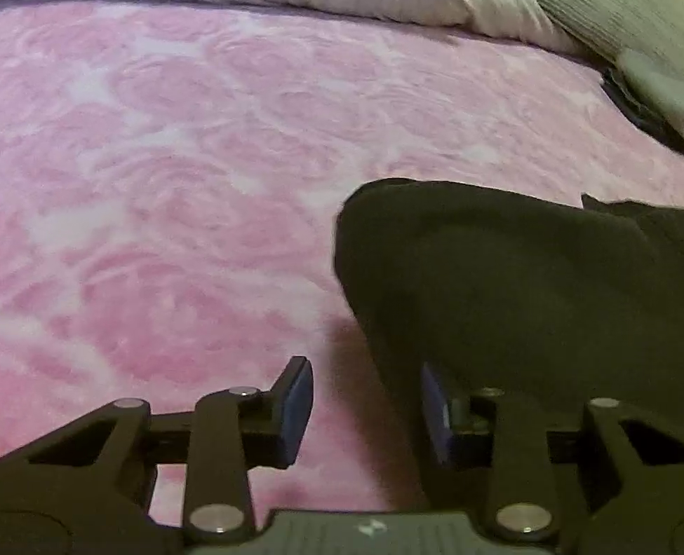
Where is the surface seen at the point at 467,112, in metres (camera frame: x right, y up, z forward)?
(0.132, 0.174, 0.513)

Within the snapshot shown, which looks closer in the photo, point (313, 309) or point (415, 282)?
point (415, 282)

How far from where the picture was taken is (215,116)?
0.38 metres

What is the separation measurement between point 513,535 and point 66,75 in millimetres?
473

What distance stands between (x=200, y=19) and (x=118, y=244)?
16.02 inches

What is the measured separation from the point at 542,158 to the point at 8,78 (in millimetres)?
511

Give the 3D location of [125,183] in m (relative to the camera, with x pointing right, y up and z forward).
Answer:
(-0.135, 0.057, 0.297)

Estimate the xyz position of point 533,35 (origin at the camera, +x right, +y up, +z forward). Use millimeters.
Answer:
(331, 420, 780)

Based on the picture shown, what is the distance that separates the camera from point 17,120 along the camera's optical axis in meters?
0.32

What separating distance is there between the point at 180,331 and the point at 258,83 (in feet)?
0.98

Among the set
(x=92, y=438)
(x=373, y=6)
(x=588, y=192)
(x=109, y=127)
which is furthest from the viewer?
(x=373, y=6)

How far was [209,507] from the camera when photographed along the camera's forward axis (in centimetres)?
6.5

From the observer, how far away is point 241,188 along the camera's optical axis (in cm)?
32.1

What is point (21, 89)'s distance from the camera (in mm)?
354

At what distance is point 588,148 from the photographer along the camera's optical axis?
1.733 feet

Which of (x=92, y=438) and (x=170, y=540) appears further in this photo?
(x=92, y=438)

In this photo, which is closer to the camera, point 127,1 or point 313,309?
point 313,309

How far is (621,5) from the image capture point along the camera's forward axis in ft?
2.46

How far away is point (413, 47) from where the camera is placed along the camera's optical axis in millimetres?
642

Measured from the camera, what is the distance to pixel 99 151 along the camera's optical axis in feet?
1.04

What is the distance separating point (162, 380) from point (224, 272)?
7.5 cm

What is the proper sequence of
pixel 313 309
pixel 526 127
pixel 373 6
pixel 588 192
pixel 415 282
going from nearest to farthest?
1. pixel 415 282
2. pixel 313 309
3. pixel 588 192
4. pixel 526 127
5. pixel 373 6

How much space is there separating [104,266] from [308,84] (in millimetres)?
305
